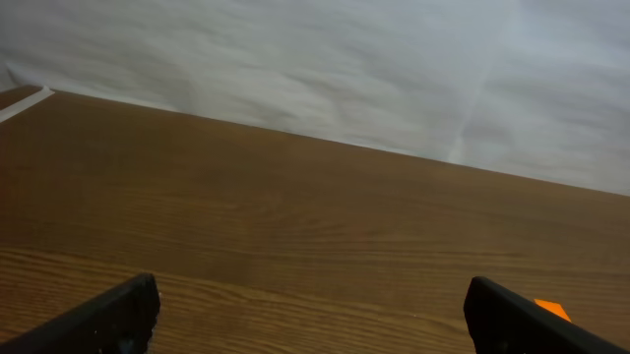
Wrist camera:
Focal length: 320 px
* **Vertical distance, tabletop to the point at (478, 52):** 20.4 centimeters
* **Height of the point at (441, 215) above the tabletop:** 0.0 centimeters
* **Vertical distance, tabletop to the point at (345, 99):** 8.2 centimeters
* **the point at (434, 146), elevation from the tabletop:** 2.4 centimeters
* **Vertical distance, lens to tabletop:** 25.0 centimeters
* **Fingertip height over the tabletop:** 17.1 centimeters
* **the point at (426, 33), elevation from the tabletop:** 21.9 centimeters
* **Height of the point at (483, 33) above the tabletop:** 23.5 centimeters
